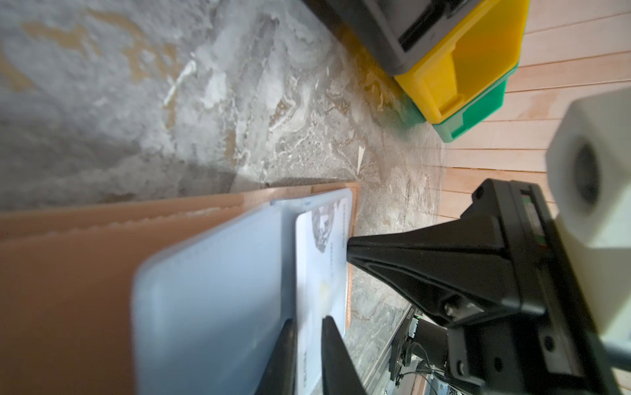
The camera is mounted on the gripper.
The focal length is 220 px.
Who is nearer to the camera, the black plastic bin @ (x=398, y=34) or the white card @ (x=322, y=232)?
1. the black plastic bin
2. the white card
1
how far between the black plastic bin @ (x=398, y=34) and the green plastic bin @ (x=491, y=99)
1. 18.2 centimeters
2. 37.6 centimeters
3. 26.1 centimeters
3
